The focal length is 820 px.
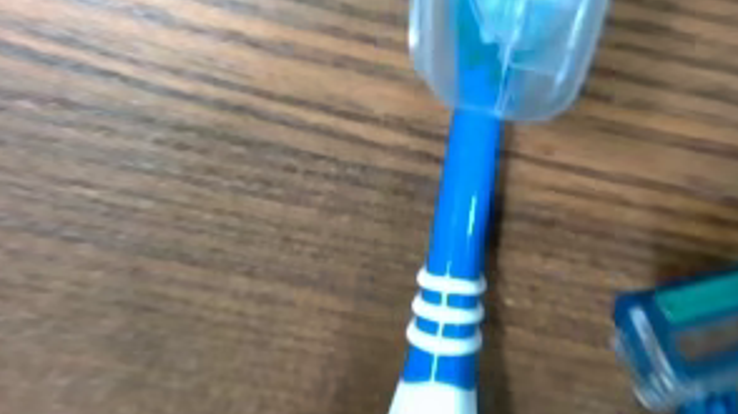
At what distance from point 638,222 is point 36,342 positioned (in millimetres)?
84

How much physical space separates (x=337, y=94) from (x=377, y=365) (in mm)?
37

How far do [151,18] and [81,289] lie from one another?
38 mm

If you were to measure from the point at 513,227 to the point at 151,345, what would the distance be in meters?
0.053

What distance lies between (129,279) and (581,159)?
2.45 inches

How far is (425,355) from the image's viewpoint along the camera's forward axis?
0.098 m

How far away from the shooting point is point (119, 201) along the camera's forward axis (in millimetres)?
110

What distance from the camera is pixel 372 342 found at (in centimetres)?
11.1

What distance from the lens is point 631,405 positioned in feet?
0.357

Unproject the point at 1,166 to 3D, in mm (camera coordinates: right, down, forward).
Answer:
(-47, -5, 111)

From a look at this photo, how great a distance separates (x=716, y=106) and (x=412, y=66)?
0.037 metres

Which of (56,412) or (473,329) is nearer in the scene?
(473,329)

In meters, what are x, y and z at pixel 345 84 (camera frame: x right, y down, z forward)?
(-0.003, -0.015, 0.102)

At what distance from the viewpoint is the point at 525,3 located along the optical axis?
0.266 feet

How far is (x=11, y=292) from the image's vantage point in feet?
0.383

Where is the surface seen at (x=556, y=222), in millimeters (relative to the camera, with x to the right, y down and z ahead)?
(24, 2, 103)

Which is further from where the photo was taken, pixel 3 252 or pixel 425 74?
pixel 3 252

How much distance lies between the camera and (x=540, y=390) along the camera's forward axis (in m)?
0.110

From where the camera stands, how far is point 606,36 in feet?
0.313

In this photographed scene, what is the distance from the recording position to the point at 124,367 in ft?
0.386

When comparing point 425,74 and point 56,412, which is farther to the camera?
point 56,412
